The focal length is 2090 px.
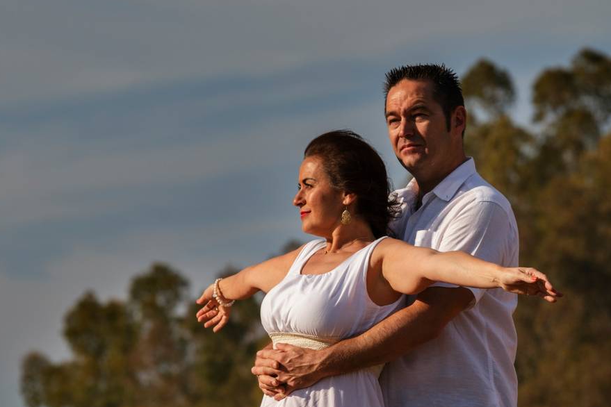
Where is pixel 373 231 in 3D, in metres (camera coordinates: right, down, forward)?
(0.33, 0.14, 10.09)

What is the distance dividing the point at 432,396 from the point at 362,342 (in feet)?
1.61

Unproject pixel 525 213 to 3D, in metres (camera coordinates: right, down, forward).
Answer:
(7.86, 0.36, 74.55)

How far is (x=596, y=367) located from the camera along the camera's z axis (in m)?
61.4

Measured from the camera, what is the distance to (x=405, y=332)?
30.6 ft

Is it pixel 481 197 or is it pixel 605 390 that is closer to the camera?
pixel 481 197

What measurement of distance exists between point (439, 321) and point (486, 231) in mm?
571

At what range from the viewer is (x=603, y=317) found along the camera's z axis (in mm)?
67732

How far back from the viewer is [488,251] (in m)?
9.65

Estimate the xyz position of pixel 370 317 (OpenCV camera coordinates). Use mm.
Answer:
(296, 523, 9546)

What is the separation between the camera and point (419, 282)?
910 cm

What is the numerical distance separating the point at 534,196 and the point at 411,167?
69.2 m

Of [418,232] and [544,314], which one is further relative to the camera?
[544,314]

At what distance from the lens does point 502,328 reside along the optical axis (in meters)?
9.98

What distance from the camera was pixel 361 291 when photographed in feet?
31.1

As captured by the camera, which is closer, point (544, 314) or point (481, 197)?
point (481, 197)

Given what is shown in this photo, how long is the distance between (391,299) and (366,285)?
0.62 feet

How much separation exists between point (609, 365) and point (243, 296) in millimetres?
51844

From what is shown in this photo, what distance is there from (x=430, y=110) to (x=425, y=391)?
1.55 meters

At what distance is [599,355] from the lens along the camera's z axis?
62.6 m

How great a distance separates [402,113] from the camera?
10446 millimetres
